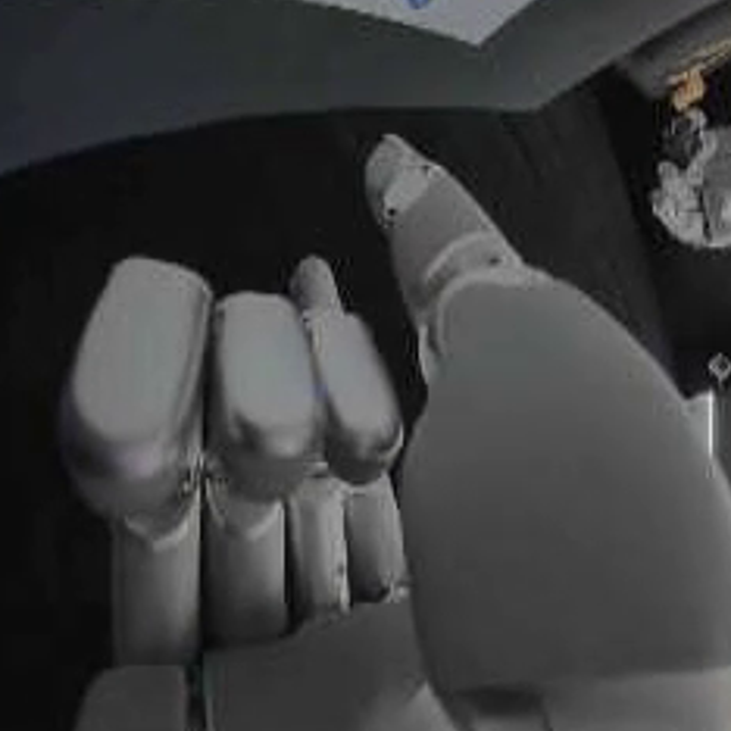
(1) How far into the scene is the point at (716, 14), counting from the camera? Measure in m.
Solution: Roughly 0.909 metres.
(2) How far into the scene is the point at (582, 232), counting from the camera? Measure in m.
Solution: Roughly 1.567 metres.
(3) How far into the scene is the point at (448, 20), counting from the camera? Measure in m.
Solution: Roughly 0.280 metres.
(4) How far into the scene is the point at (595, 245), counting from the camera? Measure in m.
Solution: Roughly 1.657 metres.
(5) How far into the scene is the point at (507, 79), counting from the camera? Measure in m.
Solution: Roughly 0.486 metres.
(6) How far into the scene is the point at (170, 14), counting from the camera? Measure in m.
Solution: Roughly 0.165 metres.
